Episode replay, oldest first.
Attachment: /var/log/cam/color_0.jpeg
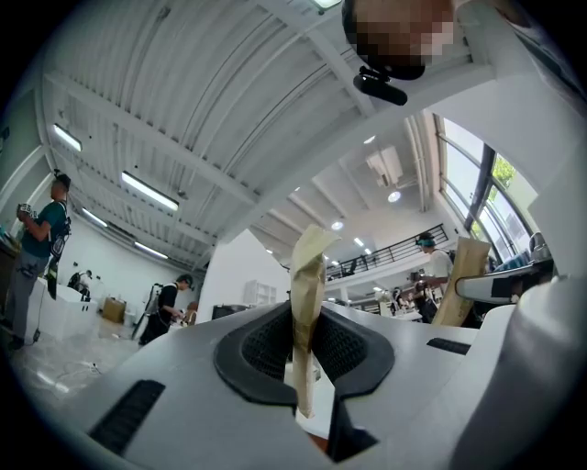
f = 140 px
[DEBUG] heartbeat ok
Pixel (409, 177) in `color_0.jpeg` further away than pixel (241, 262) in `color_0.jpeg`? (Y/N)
Y
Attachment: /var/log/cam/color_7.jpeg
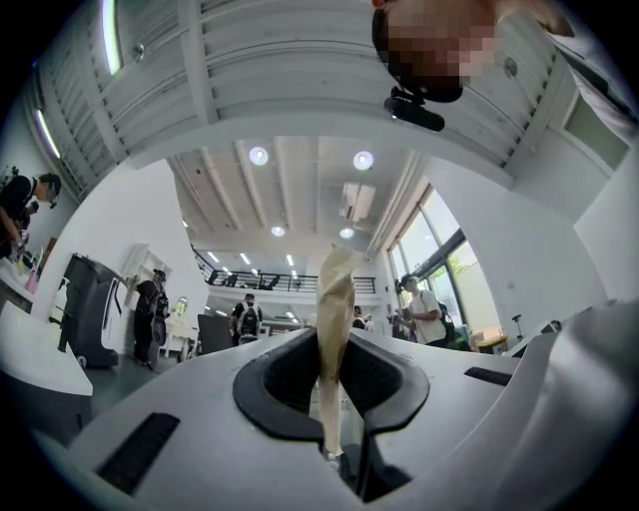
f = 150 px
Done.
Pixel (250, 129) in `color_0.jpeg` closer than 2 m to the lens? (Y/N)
Y
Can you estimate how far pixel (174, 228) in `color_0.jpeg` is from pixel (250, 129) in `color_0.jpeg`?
2.83 m
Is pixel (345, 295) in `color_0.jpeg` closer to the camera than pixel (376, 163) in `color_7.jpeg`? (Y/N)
N
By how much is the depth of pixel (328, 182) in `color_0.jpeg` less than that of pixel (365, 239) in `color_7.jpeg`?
1.65 m
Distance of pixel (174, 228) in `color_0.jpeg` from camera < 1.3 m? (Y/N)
N
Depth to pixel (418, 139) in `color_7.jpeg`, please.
1.06 m
